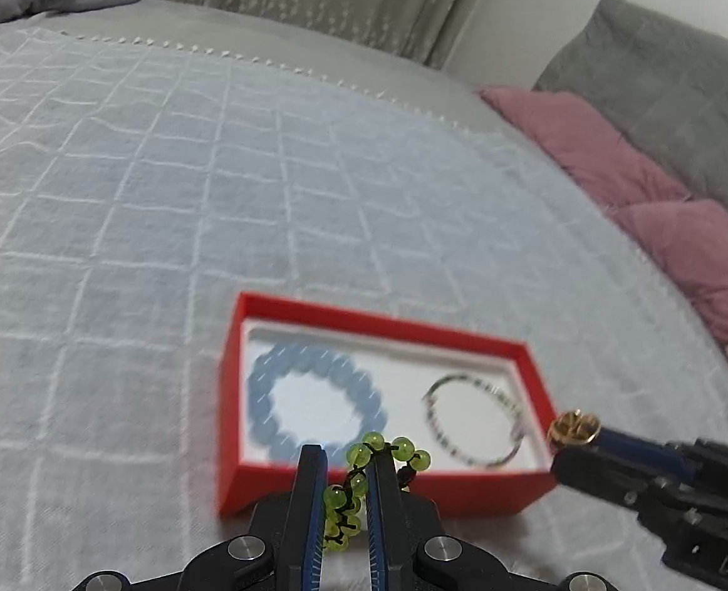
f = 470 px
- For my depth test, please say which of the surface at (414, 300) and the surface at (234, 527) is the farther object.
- the surface at (414, 300)
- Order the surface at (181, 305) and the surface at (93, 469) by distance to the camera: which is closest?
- the surface at (93, 469)
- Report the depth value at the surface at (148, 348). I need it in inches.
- 9.5 inches
